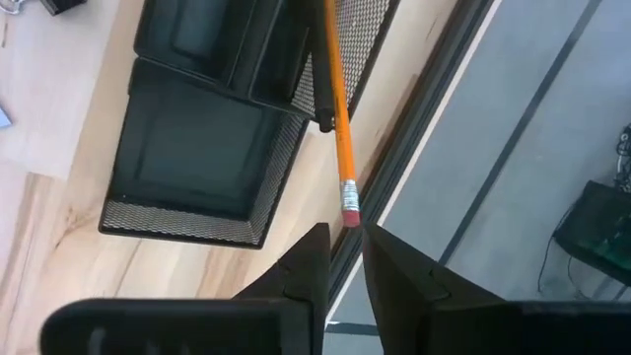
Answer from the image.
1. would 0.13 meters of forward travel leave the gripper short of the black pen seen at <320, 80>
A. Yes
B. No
B
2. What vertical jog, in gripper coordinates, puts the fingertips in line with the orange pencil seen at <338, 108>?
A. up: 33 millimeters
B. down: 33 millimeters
A
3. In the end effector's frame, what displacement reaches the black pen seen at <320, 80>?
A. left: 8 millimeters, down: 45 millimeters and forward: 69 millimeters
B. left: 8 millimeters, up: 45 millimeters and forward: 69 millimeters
B
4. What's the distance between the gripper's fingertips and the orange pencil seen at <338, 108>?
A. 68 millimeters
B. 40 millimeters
A
